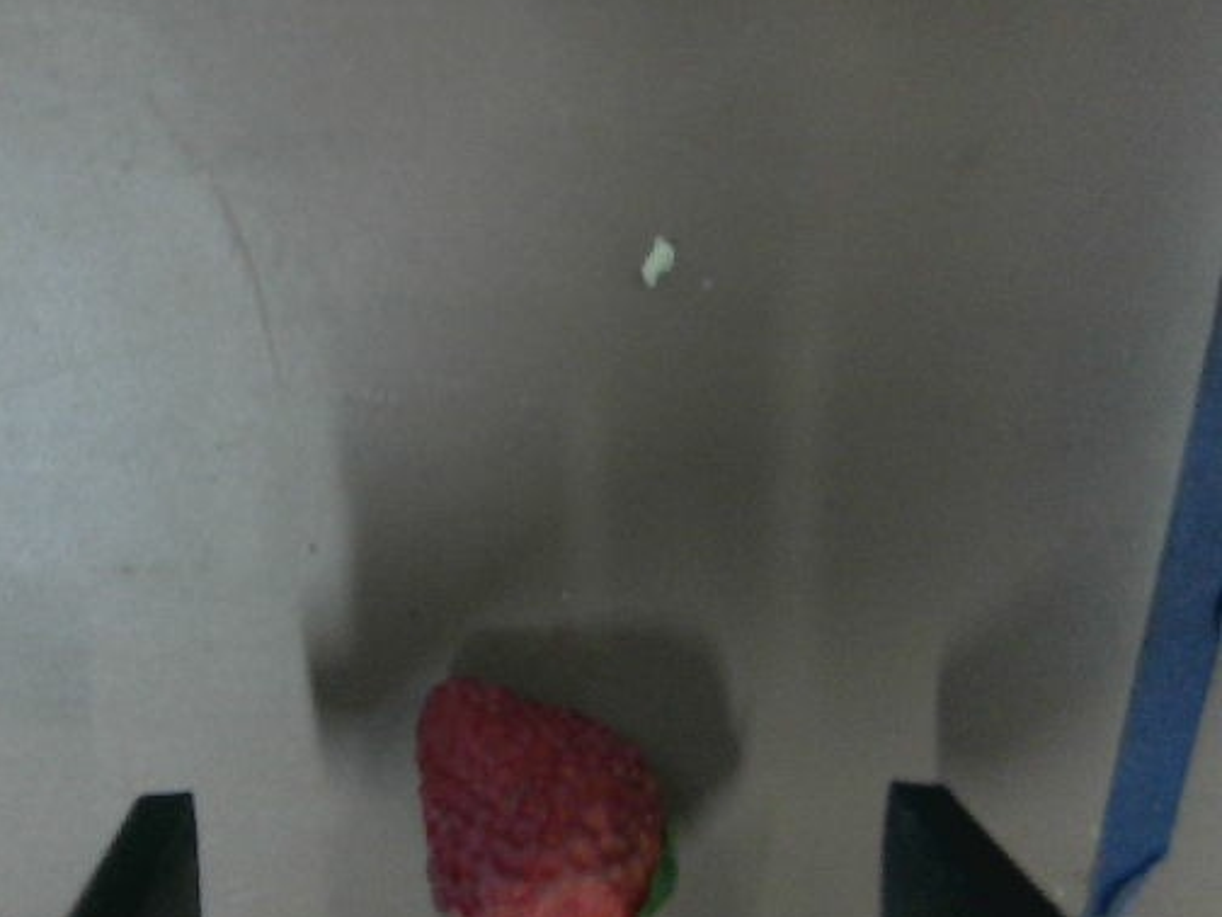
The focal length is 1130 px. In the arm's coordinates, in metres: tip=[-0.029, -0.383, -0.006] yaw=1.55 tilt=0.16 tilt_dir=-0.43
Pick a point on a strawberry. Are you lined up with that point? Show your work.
Strawberry: at (546, 833)
Going straight down, the gripper lands at: (535, 816)
Offset right in the picture ~ 0.002 m
Offset up in the picture ~ 0.012 m
Picture right, in the arm's axes = (cos(yaw), sin(yaw)) = (cos(1.55), sin(1.55)) = (0.021, 1.000)
Picture up, in the arm's axes = (-sin(yaw), cos(yaw)) = (-1.000, 0.021)
Move = offset right * picture right + offset up * picture up = 0.002 * (0.021, 1.000) + 0.012 * (-1.000, 0.021) = (-0.012, 0.002) m
Goal = tip + move = (-0.029, -0.383) + (-0.012, 0.002) = (-0.041, -0.381) m
Length of the move = sqrt((-0.012)**2 + 0.002**2) = 0.012 m
Lined up (within 0.02 m)? 0.012 < 0.02, so yes
